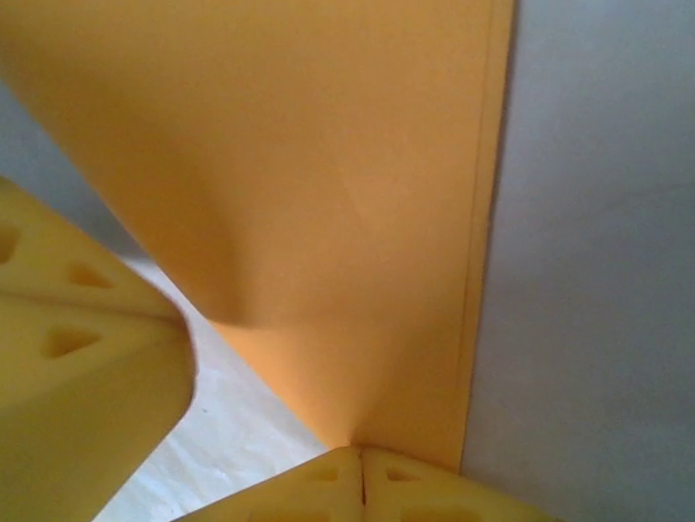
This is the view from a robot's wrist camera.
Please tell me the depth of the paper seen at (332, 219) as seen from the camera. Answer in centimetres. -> Approx. 7.2 cm
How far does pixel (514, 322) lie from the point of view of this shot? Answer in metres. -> Approx. 0.066 m
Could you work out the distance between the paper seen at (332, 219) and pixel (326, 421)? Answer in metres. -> Approx. 0.039 m
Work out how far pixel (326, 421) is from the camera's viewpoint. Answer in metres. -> Approx. 0.091 m
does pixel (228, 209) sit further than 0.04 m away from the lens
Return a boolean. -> True
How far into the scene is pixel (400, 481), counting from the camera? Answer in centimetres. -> Approx. 7.6 cm
